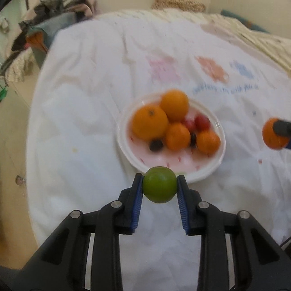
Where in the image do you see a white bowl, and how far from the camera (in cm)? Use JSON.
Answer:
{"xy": [122, 138], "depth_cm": 22.7}

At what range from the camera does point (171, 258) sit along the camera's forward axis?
146 mm

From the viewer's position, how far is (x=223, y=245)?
0.042m

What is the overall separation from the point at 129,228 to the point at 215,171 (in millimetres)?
204

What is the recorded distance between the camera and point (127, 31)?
43.8cm

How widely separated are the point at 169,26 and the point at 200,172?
0.766 m

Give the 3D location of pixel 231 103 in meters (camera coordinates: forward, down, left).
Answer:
(0.286, -0.106, -0.212)

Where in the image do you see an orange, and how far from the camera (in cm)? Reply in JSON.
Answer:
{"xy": [270, 138], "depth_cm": 11.6}

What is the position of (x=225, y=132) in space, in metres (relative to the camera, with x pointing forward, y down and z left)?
(0.246, -0.026, -0.161)

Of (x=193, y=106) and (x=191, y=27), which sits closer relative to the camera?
(x=193, y=106)

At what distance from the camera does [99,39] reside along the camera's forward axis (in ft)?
1.341

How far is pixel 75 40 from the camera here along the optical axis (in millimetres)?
332

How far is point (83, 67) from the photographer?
0.319m

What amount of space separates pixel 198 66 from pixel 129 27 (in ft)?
1.362

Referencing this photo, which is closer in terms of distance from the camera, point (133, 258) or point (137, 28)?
point (133, 258)

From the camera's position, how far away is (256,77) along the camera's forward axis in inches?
13.72

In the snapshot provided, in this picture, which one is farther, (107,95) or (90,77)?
(90,77)

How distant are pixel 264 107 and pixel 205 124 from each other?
0.238 meters

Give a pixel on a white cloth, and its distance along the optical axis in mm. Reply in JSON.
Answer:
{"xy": [91, 111], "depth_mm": 259}

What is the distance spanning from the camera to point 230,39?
49.7 cm
